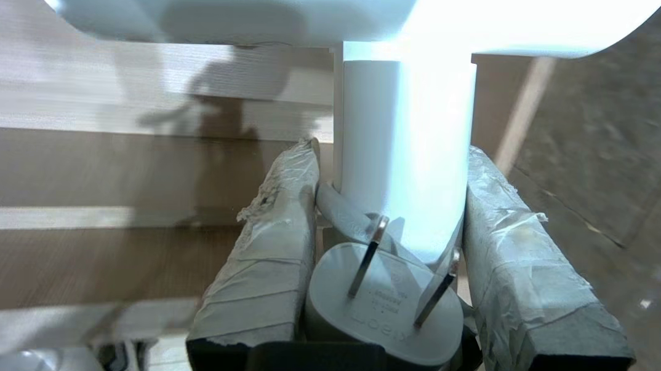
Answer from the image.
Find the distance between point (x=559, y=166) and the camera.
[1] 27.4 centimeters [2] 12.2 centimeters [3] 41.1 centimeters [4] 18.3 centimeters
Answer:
3
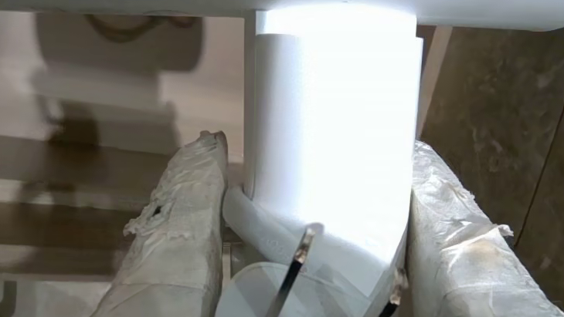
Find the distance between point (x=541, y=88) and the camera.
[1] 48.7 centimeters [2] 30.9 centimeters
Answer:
1
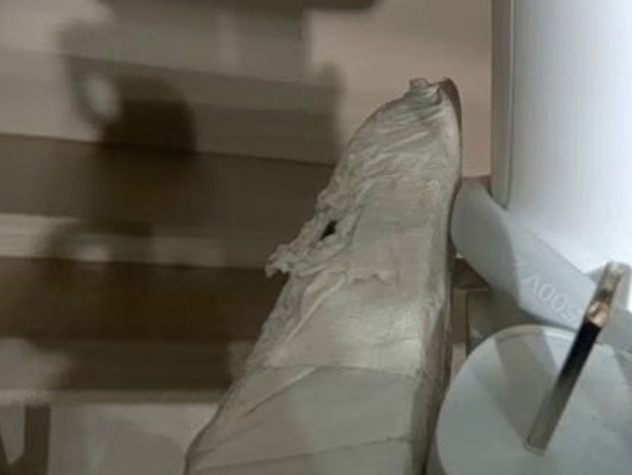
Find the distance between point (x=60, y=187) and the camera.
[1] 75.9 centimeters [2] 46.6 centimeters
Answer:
2
